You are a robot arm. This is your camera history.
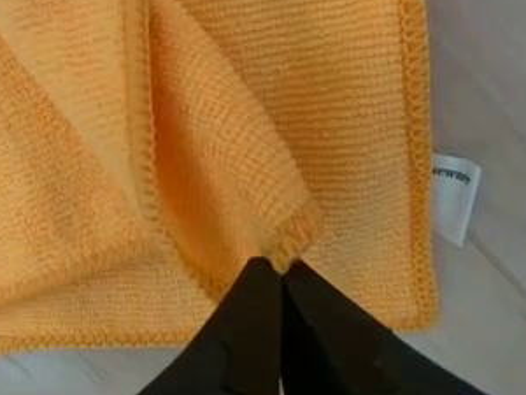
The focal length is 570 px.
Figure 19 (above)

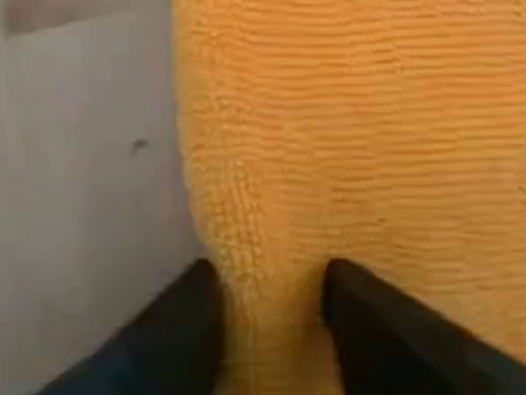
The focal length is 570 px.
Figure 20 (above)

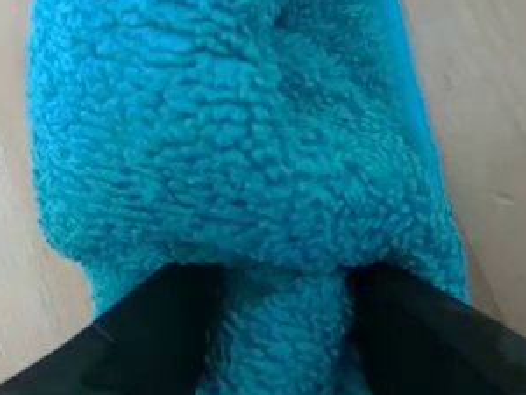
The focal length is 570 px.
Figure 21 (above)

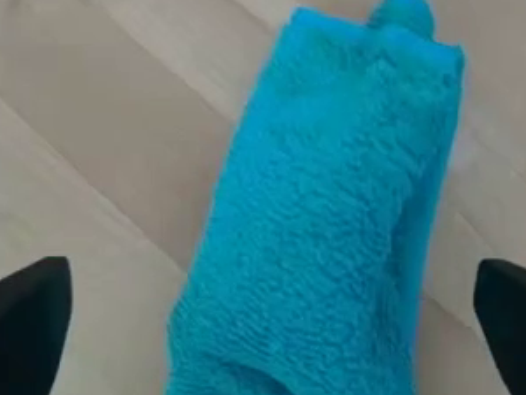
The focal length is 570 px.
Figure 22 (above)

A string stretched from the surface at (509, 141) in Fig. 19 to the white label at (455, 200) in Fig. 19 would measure 18mm.
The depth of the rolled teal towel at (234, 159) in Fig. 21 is 88mm.
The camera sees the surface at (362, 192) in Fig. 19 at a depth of 140mm.
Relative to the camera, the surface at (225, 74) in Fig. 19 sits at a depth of 124mm.
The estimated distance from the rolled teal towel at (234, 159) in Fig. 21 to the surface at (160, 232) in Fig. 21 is 18mm.
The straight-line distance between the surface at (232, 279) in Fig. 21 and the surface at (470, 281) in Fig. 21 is 41mm.
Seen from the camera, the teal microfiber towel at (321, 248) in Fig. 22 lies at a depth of 151mm.
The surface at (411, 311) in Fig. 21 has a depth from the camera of 84mm.
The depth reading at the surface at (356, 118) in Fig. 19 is 135mm.
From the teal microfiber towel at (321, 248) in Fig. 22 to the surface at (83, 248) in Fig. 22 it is 93mm.
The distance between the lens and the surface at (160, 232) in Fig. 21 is 93mm.
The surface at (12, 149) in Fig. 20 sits 102mm from the camera.
